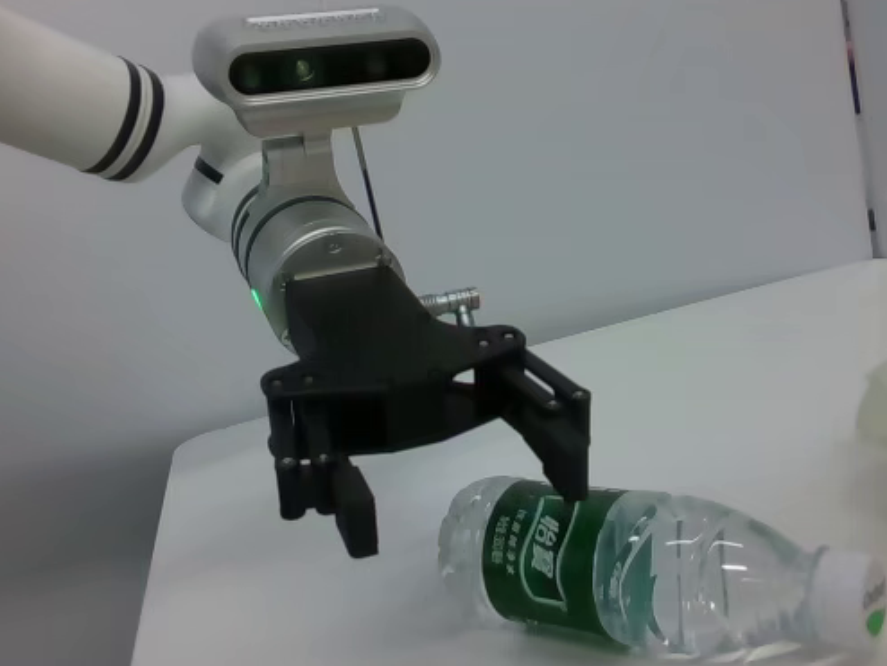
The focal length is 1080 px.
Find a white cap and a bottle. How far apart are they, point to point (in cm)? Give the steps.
White cap: pixel (848, 580), depth: about 37.7 cm
Bottle: pixel (661, 573), depth: about 40.5 cm
Difference across the image: about 5.9 cm
Depth difference = 40.5 - 37.7 = 2.8 cm
Distance = sqrt(difference across the image^2 + depth difference^2) = sqrt(5.9^2 + 2.8^2) = 6.5 cm
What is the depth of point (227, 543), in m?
0.619
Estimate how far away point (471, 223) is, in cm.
87.7
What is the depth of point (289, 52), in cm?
39.2
